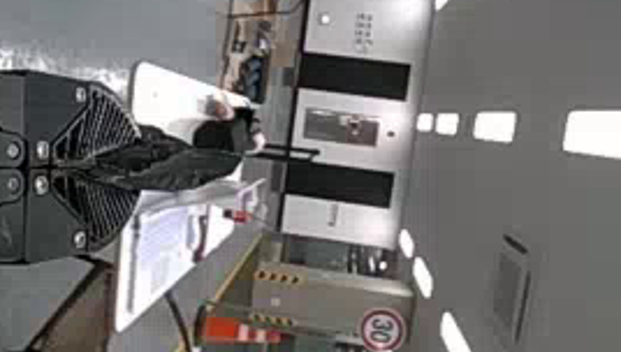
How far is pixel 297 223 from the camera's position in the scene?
32.362ft

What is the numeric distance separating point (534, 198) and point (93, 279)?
3.371m

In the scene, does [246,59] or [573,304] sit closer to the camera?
[573,304]

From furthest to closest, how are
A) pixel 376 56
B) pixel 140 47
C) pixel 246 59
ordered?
pixel 376 56 > pixel 246 59 > pixel 140 47

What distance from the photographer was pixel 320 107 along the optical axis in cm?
968.8

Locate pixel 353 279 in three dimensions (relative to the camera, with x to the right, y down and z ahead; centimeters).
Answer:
(69.1, 167.6, 821.7)

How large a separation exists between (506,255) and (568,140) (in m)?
1.227

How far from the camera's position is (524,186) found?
411.2 centimetres

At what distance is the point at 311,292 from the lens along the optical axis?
26.109 feet

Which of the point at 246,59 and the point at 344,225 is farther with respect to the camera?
the point at 344,225

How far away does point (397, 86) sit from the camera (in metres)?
9.564

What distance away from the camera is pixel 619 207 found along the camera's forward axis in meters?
2.761

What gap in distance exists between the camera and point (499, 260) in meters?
4.411

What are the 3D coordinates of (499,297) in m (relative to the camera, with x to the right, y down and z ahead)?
(1.608, 1.038, 4.321)

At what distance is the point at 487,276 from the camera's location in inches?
184.34

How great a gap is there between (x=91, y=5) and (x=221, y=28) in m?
1.993

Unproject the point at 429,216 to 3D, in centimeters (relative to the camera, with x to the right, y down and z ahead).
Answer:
(175.0, 59.4, 743.9)

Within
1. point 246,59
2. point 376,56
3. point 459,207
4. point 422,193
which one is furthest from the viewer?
point 376,56

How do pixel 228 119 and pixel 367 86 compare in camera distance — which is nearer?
pixel 228 119

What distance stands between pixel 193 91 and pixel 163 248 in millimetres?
453

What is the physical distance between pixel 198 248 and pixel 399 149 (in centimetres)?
825.4

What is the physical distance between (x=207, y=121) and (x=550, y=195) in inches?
114.90

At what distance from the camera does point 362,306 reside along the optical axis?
310.75 inches
